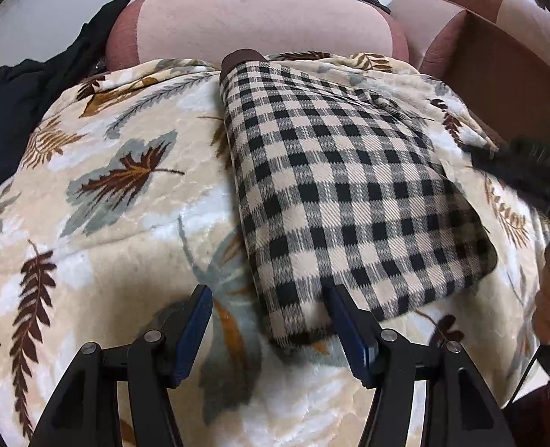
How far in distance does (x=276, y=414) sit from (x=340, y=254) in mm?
112

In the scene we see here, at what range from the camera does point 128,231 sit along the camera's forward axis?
173mm

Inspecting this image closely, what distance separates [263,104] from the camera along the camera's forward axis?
0.198 m

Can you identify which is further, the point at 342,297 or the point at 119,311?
the point at 119,311

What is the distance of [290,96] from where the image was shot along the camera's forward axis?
205 millimetres

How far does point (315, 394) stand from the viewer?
122 mm

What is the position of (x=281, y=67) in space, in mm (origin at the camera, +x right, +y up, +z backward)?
(9, 201, -253)

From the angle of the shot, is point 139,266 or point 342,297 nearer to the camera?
point 342,297

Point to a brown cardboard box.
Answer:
(502, 79)

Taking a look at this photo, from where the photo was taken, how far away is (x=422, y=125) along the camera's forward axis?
0.331 m

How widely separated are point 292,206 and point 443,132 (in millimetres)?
406

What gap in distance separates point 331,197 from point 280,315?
8.1 centimetres

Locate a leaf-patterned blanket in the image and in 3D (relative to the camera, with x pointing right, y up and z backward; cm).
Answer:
[94, 209], at (-18.0, 1.5, -18.3)

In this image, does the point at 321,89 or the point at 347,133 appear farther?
the point at 321,89

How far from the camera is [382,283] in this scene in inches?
5.26

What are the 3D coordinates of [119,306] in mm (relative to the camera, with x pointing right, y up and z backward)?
(-116, -62, -139)

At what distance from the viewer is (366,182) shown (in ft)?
0.530

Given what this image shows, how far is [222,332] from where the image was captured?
0.471ft

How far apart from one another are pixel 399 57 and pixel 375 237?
0.645m
